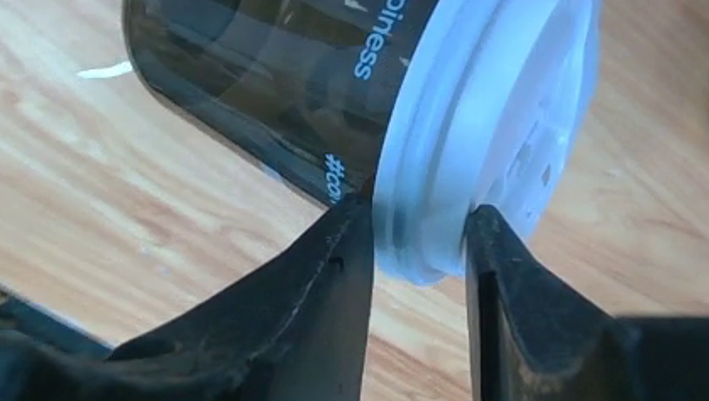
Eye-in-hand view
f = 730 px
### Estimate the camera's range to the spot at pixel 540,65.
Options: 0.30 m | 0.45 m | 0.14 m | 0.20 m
0.14 m

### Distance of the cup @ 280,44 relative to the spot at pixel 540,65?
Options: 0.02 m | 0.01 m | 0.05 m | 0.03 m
0.05 m

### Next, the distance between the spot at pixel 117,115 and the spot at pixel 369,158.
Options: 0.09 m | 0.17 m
0.17 m

